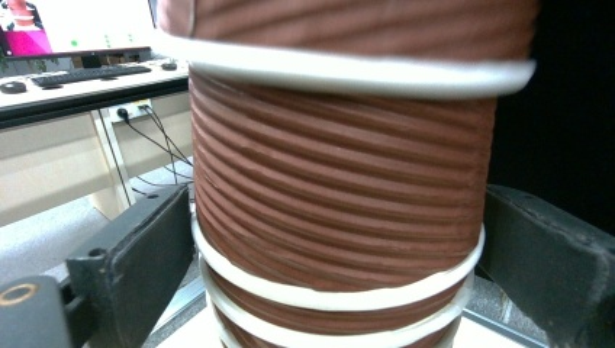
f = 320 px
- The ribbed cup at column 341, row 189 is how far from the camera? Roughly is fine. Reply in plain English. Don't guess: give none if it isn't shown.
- The depth is 5 centimetres.
